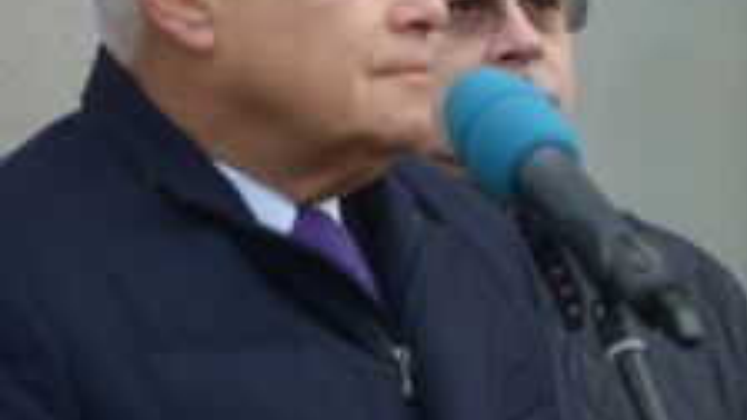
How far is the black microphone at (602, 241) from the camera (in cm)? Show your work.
Edge pixels: (450, 83), (703, 337)
Real size parallel to the image plane ~ 30.4 cm
Size in pixels = sqrt((703 - 450)**2 + (337 - 83)**2) = 359 px
Focal length ~ 6690 px
Distance from the camera = focal length * real size / size in pixels = 6690 * 30.4 / 359 = 566.5 cm
